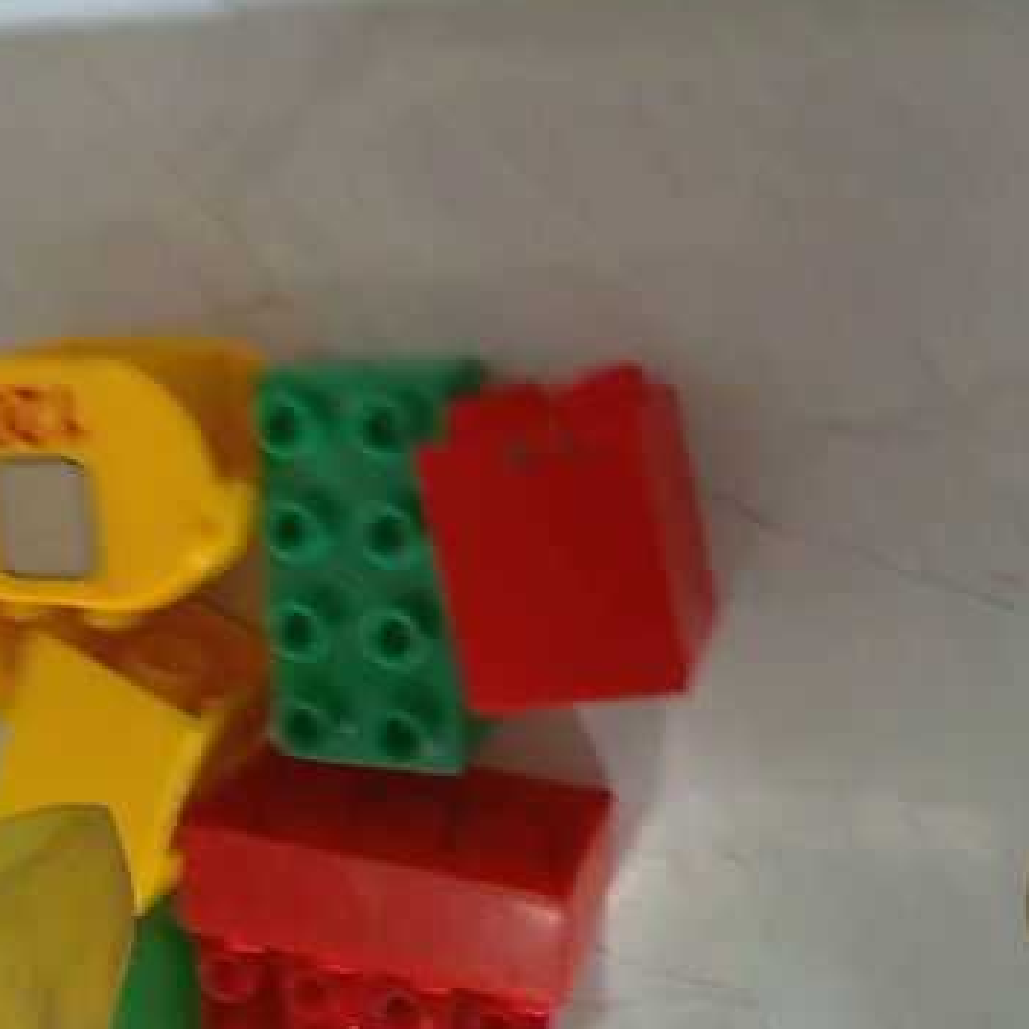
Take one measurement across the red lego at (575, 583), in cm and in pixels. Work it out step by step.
True span ≈ 4.3 cm
Endpoints: (538, 389), (598, 700)
Span in the image = √((598 − 538)² + (700 − 389)²) = 317 px
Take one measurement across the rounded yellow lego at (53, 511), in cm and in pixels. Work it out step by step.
True span ≈ 4.2 cm
Endpoints: (40, 612), (75, 349)
Span in the image = √((75 − 40)² + (612 − 349)²) = 265 px
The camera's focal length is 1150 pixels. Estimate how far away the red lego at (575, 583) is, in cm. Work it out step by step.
Distance from the camera = focal length × true span / span in the image = 1150 × 4.3 / 317 = 15.6 cm
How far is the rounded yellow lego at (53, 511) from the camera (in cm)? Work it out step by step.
Distance from the camera = focal length × true span / span in the image = 1150 × 4.2 / 265 = 18.2 cm
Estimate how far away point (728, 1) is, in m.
0.17
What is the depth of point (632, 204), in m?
0.17
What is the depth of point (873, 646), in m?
0.18
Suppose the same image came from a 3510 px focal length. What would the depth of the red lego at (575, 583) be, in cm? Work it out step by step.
Distance from the camera = focal length × true span / span in the image = 3510 × 4.3 / 317 = 47.6 cm
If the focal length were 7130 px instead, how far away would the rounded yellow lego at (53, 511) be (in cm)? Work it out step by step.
Distance from the camera = focal length × true span / span in the image = 7130 × 4.2 / 265 = 113.0 cm
